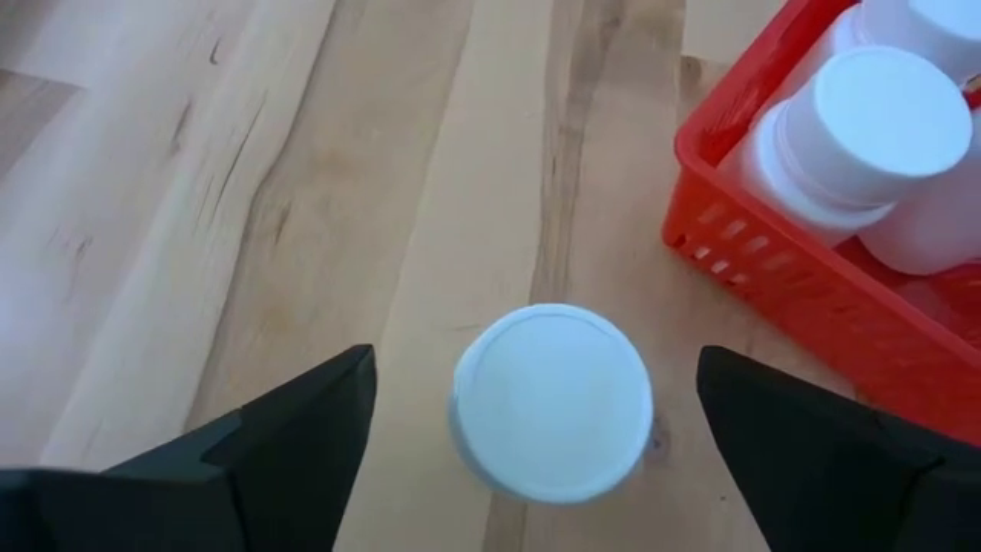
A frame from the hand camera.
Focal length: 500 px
The basket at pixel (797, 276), left or right of the fingertips, and how much, in cm? Answer: It's 7.0 cm to the right.
From the fingertips, how far forward (along the gripper axis) is the basket, in cm? Answer: Estimated 2.7 cm.
Is the upright pill bottle positioned less than 4 cm from the arm's fingertips? Answer yes or no. Answer: Yes.
Homework: given the wrist camera view, must the robot's hand move up or down to point directly at the basket? Answer: Needs to go up.
